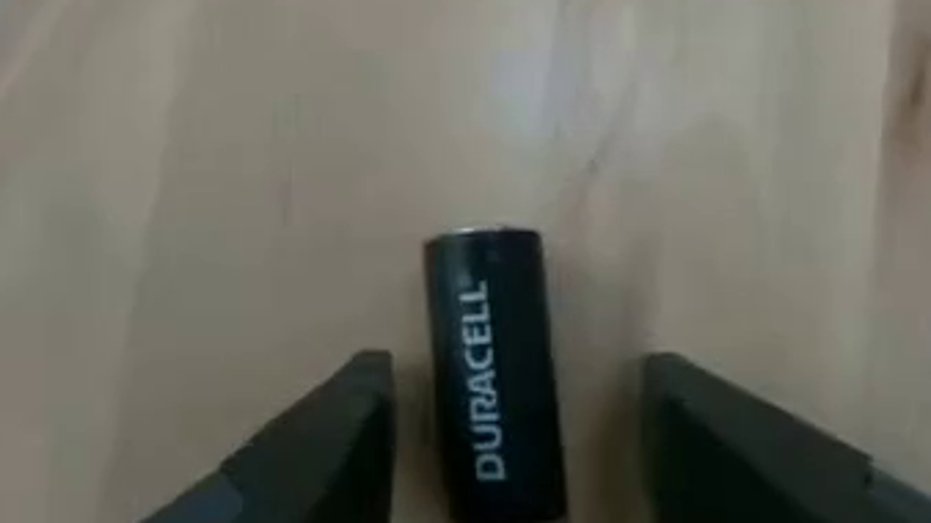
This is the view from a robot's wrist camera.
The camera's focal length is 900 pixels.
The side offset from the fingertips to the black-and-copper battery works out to 0.5 cm left.
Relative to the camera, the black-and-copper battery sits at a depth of 8.6 cm.
